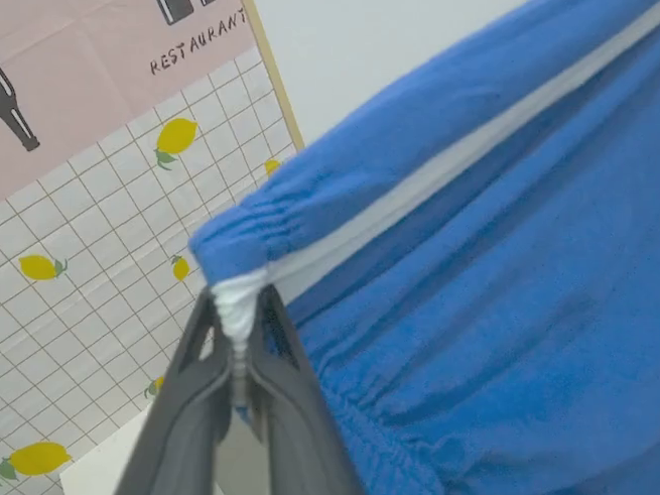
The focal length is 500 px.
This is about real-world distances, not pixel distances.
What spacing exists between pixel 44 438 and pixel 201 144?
0.560 m

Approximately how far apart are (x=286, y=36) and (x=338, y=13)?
134 millimetres

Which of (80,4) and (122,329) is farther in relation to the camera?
(122,329)

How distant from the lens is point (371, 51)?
1.150 m

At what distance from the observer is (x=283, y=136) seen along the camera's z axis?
2.774ft

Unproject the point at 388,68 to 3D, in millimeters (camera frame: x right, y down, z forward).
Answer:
(127, -414, 1192)

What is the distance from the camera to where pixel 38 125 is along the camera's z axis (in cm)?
58.2

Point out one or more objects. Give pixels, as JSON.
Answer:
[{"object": "shorts", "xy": [531, 298]}]

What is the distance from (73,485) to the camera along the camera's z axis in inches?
30.14

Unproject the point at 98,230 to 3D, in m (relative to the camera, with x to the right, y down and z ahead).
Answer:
(-0.344, -0.028, 0.683)

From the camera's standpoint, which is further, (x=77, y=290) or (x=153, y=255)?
(x=153, y=255)

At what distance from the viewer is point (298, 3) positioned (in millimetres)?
955

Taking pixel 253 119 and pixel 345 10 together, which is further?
pixel 345 10

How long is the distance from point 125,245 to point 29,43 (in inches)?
12.19

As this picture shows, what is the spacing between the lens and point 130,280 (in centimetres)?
74.5

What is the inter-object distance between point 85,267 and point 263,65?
1.383 feet

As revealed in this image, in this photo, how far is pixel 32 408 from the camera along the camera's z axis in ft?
2.315

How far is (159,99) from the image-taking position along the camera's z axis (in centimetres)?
68.0
